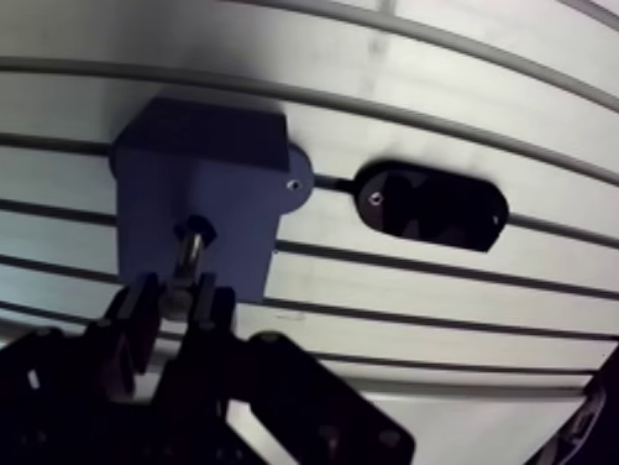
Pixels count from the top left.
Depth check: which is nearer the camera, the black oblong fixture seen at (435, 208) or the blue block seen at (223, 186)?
It looks like the blue block is nearer.
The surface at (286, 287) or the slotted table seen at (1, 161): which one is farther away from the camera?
My answer is the surface at (286, 287).
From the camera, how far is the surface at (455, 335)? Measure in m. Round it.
The depth is 0.37 meters.
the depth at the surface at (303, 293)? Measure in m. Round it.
Maybe 0.33 meters.
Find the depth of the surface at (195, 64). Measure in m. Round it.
About 0.24 meters from the camera.
